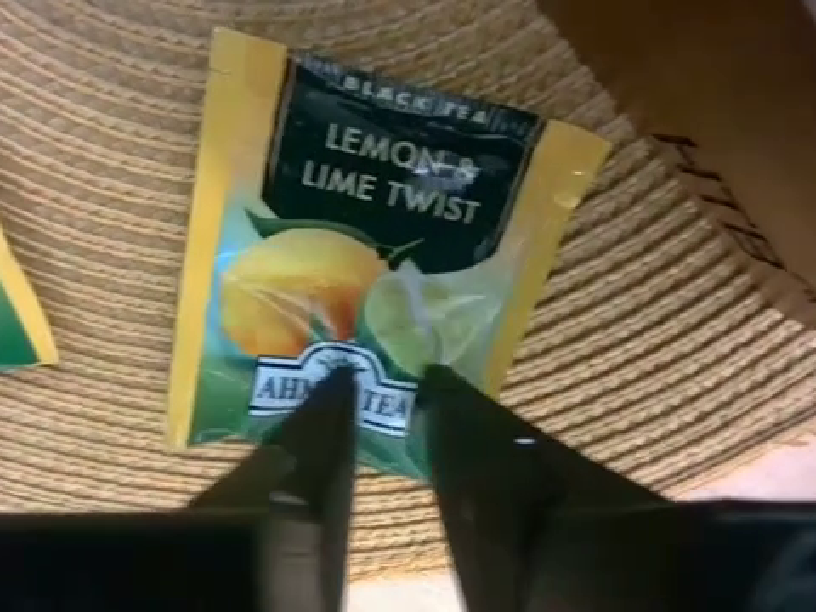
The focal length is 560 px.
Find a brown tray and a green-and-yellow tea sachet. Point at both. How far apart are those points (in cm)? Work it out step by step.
Brown tray: pixel (759, 153), depth ≈ 7.0 cm
Green-and-yellow tea sachet: pixel (368, 255), depth ≈ 8.5 cm
Gap in the image plane ≈ 5.1 cm
Depth gap = 8.5 - 7.0 = 1.5 cm
Straight-line distance = √(gap in the image plane² + depth gap²) = √(5.1² + 1.5²) = 5.3 cm
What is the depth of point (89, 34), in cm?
7.5
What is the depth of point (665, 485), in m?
0.11
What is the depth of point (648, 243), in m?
0.09
